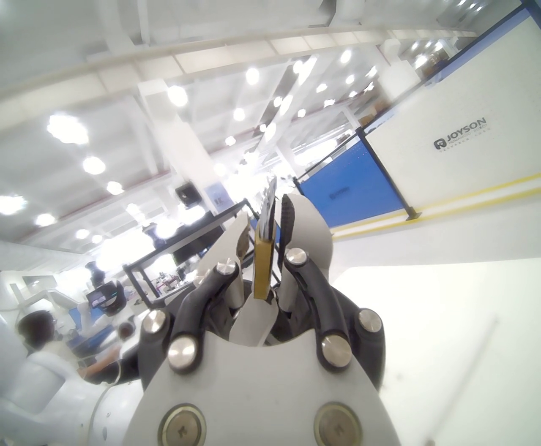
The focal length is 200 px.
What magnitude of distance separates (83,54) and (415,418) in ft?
12.04

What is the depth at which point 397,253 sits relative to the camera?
181.6 centimetres

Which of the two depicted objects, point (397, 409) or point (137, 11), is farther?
point (137, 11)

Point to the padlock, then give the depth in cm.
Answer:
[263,262], 11.9 cm

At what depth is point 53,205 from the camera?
3.69 metres

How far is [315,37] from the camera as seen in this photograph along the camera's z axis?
12.608 feet

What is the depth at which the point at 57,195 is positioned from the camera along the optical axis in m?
3.55

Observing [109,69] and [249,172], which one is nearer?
[109,69]

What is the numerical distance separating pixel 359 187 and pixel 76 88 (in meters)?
3.55

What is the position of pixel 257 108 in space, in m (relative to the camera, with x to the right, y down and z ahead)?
(-0.183, -2.486, 4.642)

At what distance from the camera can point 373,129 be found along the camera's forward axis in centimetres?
213.5

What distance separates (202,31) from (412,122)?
3093 mm

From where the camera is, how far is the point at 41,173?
292.2cm

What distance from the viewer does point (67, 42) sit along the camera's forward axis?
6.332 feet

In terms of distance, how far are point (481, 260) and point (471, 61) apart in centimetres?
139.8

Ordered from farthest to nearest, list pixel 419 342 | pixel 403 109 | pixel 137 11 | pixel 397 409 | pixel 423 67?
pixel 423 67 > pixel 137 11 > pixel 403 109 > pixel 419 342 > pixel 397 409

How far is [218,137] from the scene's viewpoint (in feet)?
15.99

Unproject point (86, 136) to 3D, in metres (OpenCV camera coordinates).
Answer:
(-2.635, -1.181, 2.865)
